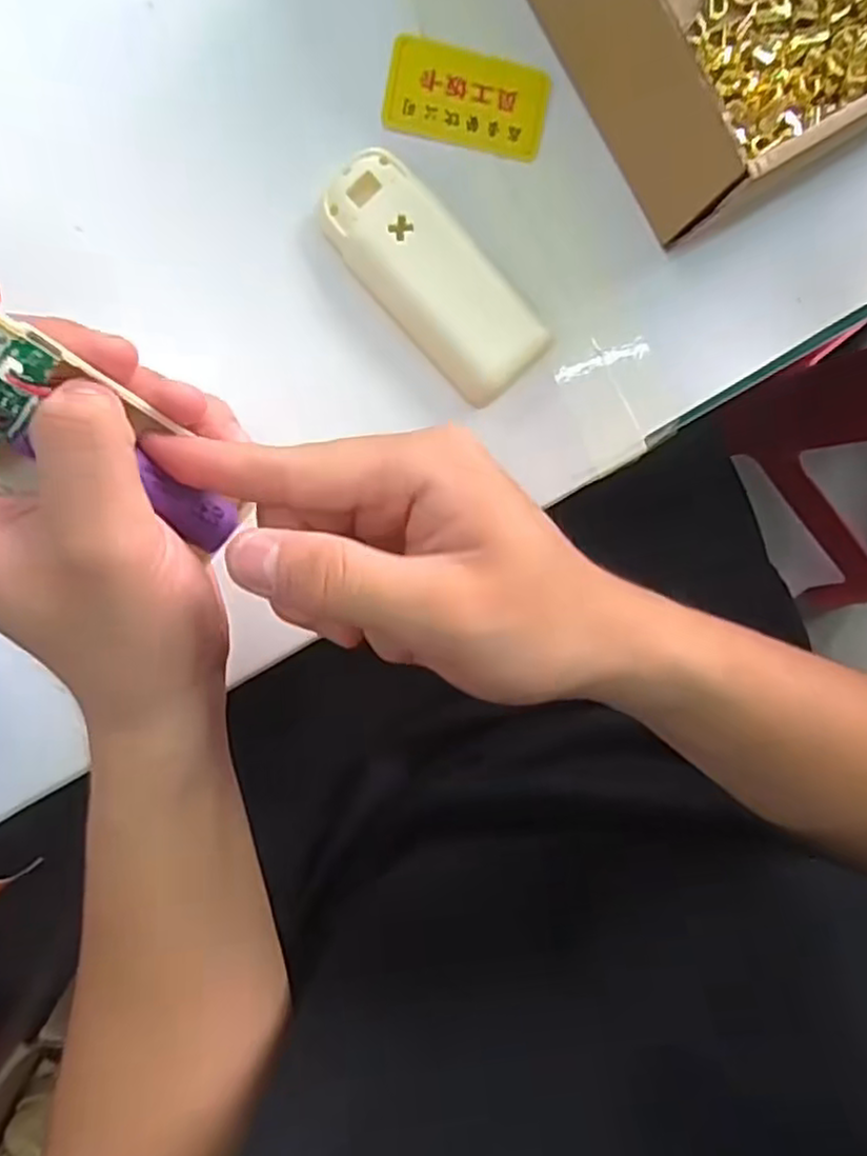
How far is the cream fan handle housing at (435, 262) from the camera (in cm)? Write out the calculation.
Edge pixels: (340, 172), (517, 379)
True size ≈ 11.1 cm
Size in the image = √((517 - 340)² + (379 - 172)²) = 272 px
Focal length ≈ 740 px
Distance from the camera = focal length · true size / size in the image = 740 · 11.1 / 272 = 30.2 cm
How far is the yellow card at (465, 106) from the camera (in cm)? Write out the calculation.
Edge pixels: (387, 79), (546, 117)
True size ≈ 6.7 cm
Size in the image = √((546 - 387)² + (117 - 79)²) = 163 px
Distance from the camera = focal length · true size / size in the image = 740 · 6.7 / 163 = 30.4 cm
